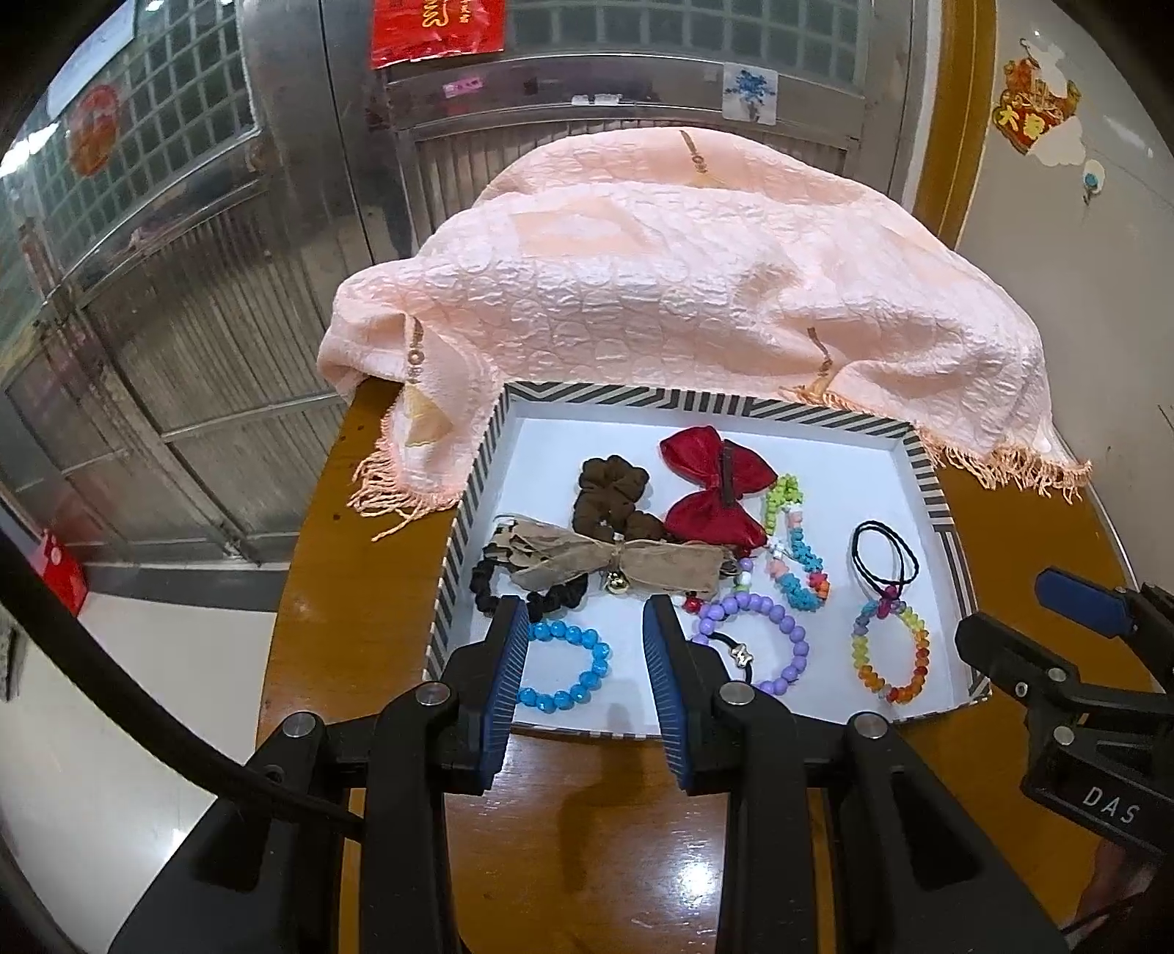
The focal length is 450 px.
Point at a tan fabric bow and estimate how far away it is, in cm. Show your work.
Position in the image: (548, 555)
Edges: (486, 548), (717, 581)
Span in pixels = √((717 - 486)² + (581 - 548)²) = 233 px
Real span ≈ 13.2 cm
Distance from the camera = focal length · real span / span in pixels = 450 · 13.2 / 233 = 25.5 cm
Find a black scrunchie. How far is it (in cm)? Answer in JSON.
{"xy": [569, 594], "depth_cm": 24.9}
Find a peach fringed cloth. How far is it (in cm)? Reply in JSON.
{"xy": [703, 260], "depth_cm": 30.9}
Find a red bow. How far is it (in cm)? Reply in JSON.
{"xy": [727, 468], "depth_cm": 28.5}
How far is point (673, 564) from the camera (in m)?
0.239
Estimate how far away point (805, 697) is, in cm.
21.8
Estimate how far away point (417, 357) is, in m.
0.285
